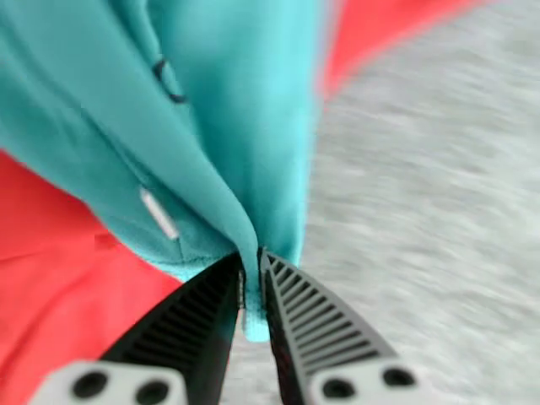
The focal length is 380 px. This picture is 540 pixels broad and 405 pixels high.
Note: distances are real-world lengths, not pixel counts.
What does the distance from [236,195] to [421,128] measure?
0.076 metres

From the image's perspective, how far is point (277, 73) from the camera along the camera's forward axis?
0.411 feet

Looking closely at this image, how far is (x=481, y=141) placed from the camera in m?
0.151

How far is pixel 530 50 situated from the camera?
14.6cm

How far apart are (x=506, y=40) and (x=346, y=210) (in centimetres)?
8.8

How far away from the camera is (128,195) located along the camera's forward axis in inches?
5.00

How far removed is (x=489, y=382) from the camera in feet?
0.571

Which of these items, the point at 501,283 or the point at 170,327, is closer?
the point at 170,327

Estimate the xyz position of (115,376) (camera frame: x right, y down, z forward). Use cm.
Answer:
(-2.7, 3.3, 7.1)

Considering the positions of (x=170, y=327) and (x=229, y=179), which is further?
(x=229, y=179)

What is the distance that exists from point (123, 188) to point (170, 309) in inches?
1.91

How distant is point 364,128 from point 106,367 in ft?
0.380

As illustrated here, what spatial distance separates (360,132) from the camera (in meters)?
0.146

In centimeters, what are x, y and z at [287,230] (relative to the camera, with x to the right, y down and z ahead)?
(0.9, 1.2, 14.2)

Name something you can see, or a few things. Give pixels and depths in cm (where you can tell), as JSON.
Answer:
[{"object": "red shirt", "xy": [59, 262]}, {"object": "teal shirt", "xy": [229, 126], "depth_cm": 13.0}]

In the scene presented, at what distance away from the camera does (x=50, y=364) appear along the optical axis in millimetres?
151

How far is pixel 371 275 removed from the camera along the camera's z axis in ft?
0.526
